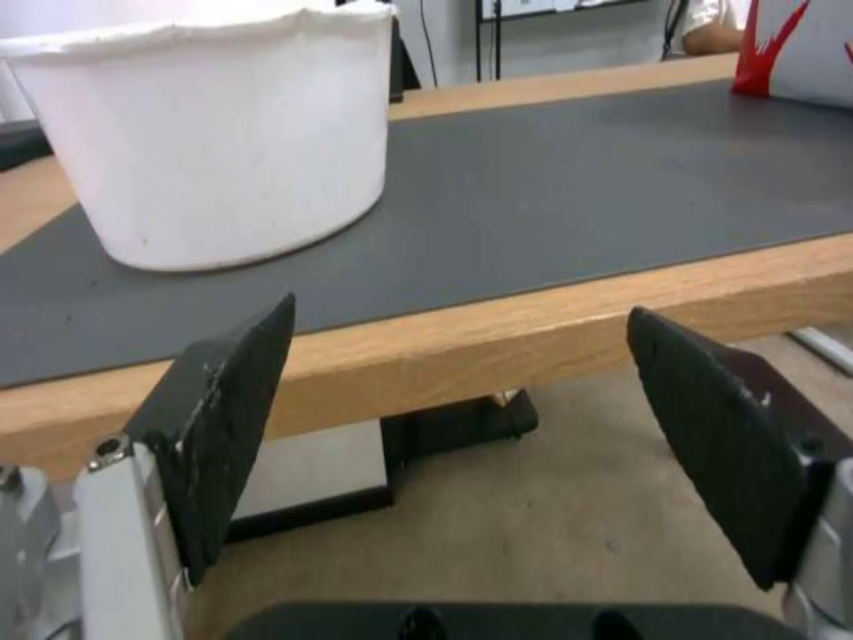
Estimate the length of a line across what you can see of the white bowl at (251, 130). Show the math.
Actual size ≈ 17.5 cm
Edges: (61, 161), (386, 109)
Apparent size = √((386 − 61)² + (161 − 109)²) = 329 px
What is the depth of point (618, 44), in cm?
297.1
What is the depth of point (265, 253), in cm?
23.6
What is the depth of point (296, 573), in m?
0.974
